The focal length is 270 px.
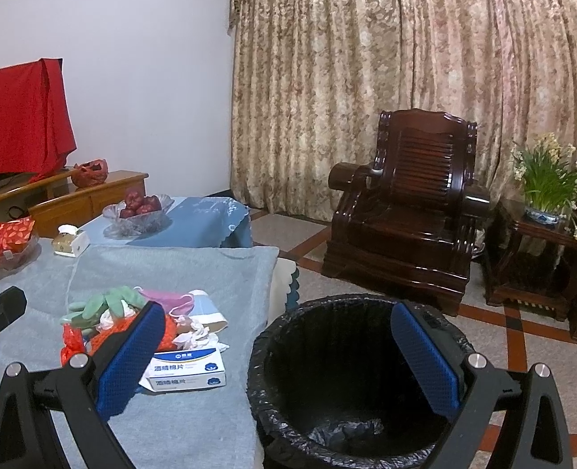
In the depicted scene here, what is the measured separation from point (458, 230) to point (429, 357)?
127.3 centimetres

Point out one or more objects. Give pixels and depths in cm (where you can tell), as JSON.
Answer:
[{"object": "dark wooden armchair", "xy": [407, 208], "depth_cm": 162.0}, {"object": "flowering plant", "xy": [547, 184]}, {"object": "white-and-blue box", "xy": [187, 371], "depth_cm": 30.6}, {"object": "black liner", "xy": [349, 386], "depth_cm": 49.6}]

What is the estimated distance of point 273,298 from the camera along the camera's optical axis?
21.12 inches

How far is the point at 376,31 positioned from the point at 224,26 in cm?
154.0

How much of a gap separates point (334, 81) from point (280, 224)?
4.243 ft

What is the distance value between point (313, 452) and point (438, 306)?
48.45 inches

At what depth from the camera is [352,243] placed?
1396 millimetres

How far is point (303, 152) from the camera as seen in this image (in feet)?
7.528

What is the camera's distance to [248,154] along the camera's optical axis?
2594 mm

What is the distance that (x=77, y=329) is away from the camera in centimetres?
30.9

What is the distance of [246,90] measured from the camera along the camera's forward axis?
7.824 ft

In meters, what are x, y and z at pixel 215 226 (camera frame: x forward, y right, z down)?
(0.997, -0.274, -0.030)

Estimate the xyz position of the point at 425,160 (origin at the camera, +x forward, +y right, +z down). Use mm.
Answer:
(1580, 896, -475)

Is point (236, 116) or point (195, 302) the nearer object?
point (195, 302)

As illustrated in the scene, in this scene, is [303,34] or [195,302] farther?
[303,34]

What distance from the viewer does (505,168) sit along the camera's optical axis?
4.283 feet

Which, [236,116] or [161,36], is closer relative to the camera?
[161,36]

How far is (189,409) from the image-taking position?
0.284m
